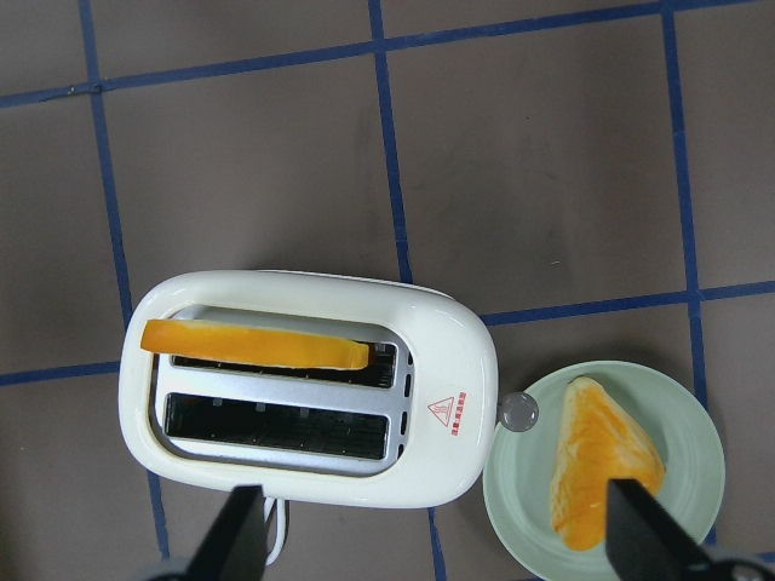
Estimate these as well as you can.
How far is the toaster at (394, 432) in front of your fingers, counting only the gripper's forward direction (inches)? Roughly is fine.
6

